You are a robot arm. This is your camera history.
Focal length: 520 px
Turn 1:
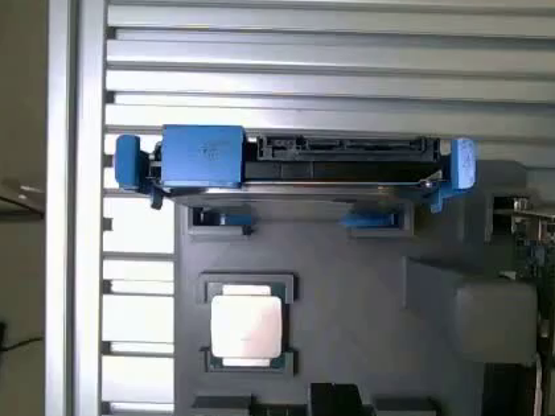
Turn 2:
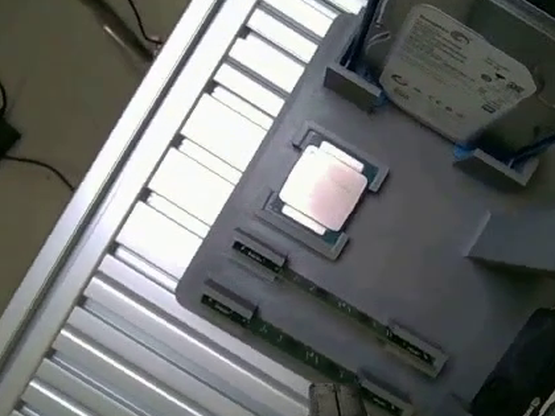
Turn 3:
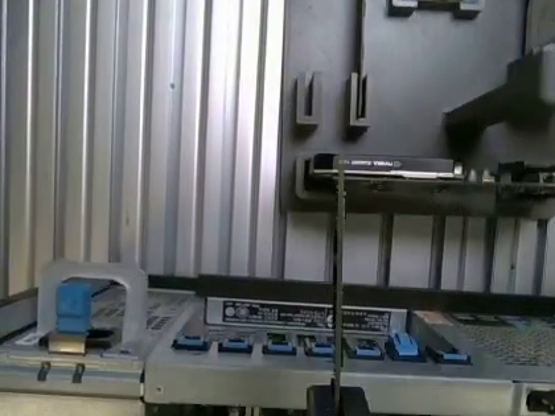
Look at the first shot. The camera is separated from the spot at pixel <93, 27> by 34.3 centimetres.
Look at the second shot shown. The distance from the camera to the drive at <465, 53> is 21.5 centimetres.
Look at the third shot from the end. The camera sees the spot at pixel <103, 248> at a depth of 33.6 centimetres.
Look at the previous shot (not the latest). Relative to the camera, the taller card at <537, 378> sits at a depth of 24.3 centimetres.
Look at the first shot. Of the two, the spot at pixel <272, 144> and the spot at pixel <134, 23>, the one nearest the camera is the spot at pixel <272, 144>.
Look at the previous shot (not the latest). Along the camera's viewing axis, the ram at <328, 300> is 31.3 centimetres out.
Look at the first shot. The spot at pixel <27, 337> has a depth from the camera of 119.6 centimetres.
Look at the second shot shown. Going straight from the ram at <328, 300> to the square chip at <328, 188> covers 6.8 centimetres.
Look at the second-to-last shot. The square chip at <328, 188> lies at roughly 30.7 centimetres from the camera.
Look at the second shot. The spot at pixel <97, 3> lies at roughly 58.0 centimetres from the camera.
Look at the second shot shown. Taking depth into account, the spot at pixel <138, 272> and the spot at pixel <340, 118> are 16.0 centimetres apart.
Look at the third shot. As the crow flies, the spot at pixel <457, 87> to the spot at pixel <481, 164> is 5.8 centimetres.
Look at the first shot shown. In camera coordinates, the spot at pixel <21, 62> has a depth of 123.8 centimetres.
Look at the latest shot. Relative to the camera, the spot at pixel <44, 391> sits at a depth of 21.2 centimetres.
